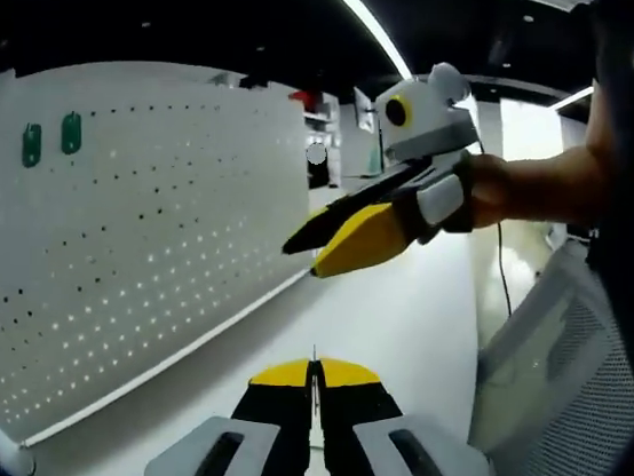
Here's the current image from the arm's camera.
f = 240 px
Q: the white table at (410, 319) further than 17 centimetres from cam
(Y/N)
A: Y
Q: What's the as-the-crow-flies distance from the white pegboard mounting plate at (134, 251) to the white table at (410, 319) in cm? Round it.
A: That's roughly 40 centimetres.
Q: what depth is the surface at (374, 87) at
Answer in cm. Round it.
A: Somewhere near 452 centimetres.
Q: How far away from the viewer does the white pegboard mounting plate at (134, 251) sit in cm? Round it.
A: I'd estimate 22 centimetres.
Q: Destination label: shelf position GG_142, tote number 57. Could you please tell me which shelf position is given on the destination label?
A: The shelf position on the label is GG_142.
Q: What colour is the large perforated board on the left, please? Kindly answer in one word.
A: White
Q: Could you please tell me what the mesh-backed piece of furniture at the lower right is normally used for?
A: Sitting on
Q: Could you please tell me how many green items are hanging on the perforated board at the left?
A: There are two green items hanging on the board.
